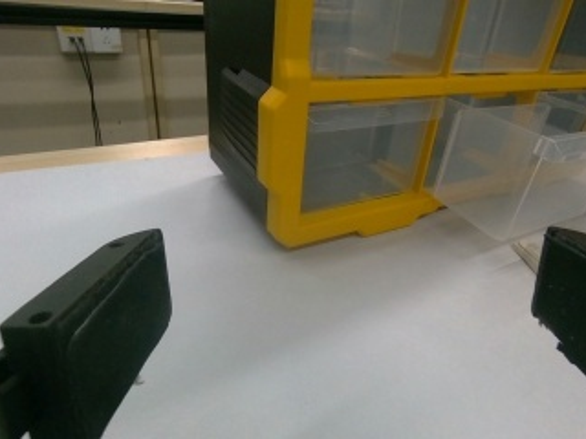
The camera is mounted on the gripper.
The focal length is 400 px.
**Question:** Can you see the wall socket? (Y/N)
**Answer:** Y

**Question:** How far away from the viewer does the spot at (x=237, y=335) sit?
**Answer:** 0.218 m

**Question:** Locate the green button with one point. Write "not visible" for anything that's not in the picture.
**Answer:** not visible

